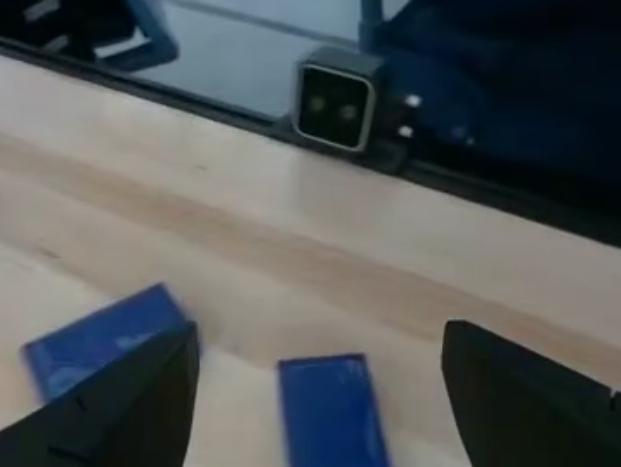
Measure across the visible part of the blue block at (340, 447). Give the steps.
Actual size ≈ 3.3 cm
Edge pixels: (288, 453), (384, 443)
Size in the image = √((384 - 288)² + (453 - 443)²) = 97 px
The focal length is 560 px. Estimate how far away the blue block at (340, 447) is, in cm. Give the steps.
Distance from the camera = focal length · actual size / size in the image = 560 · 3.3 / 97 = 19.1 cm
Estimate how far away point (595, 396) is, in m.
0.07
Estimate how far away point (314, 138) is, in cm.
31.6
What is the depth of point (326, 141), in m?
0.31
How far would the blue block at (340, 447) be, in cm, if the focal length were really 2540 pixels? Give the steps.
Distance from the camera = focal length · actual size / size in the image = 2540 · 3.3 / 97 = 86.4 cm
